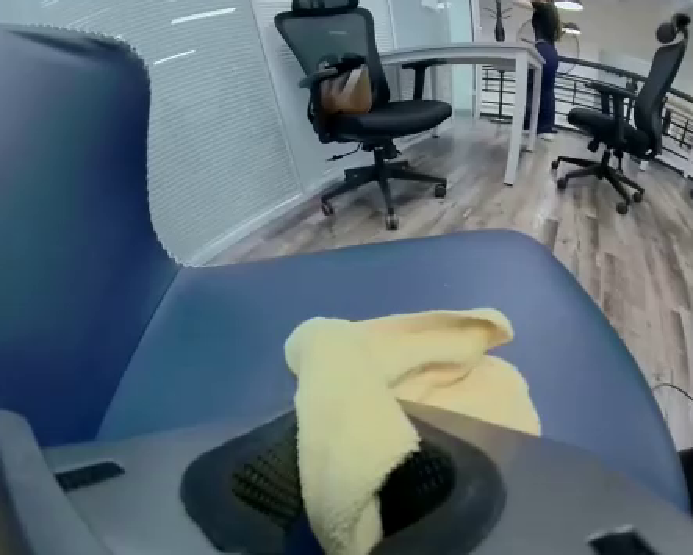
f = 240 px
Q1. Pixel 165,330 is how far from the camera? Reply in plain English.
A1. 0.176 meters, roughly.

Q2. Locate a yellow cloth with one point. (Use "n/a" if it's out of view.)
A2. 429,369

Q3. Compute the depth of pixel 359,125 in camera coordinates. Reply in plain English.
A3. 0.720 meters.

